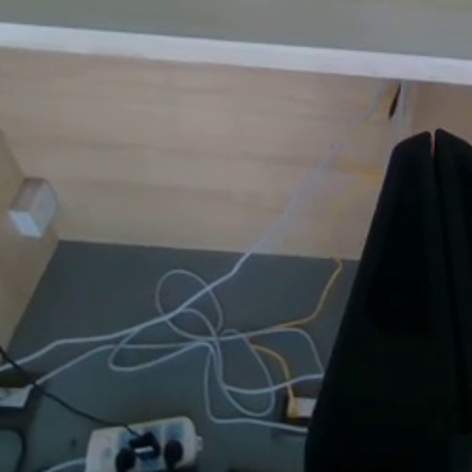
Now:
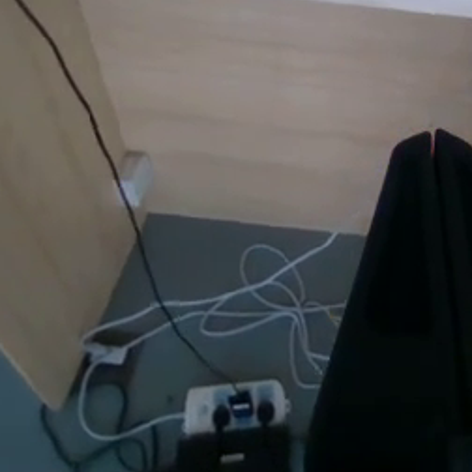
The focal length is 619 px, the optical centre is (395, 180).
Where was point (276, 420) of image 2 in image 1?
[184, 461]
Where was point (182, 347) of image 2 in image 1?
[88, 385]
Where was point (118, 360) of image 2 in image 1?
[19, 403]
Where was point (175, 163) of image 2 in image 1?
[78, 190]
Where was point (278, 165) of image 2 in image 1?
[187, 188]
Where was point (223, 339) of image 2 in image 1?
[134, 374]
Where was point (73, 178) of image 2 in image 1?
out of view
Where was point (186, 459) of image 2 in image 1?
out of view
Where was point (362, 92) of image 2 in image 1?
[262, 112]
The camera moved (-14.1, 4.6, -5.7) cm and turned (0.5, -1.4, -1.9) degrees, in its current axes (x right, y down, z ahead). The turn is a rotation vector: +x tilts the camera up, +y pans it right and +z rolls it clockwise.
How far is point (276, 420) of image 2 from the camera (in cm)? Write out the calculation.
Match in image 1: (184, 461)
Lens distortion: small
Without the rotation = (184, 461) rotated by (-0.5, 1.4, 1.9) degrees = (191, 458)
Parallax in x = 191 - 276 = -85 px
Pixels from centre = 191 - 395 = -204 px
Depth = (focal length · move right - pixels from centre · move ahead) / parallax = (619 · (-14.1) - (-204) · (-5.7)) / (-85) = (-8727.9 - 1162.8) / (-85) = -9890.7 / (-85) = 116.4 cm
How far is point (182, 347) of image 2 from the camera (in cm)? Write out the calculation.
Match in image 1: (88, 385)
Lens distortion: small
Without the rotation = (88, 385) rotated by (-0.5, 1.4, 1.9) degrees = (99, 379)
Parallax in x = 99 - 182 = -83 px
Pixels from centre = 99 - 395 = -296 px
Depth = (focal length · move right - pixels from centre · move ahead) / parallax = (619 · (-14.1) - (-296) · (-5.7)) / (-83) = (-8727.9 - 1687.2) / (-83) = -10415.1 / (-83) = 125.5 cm
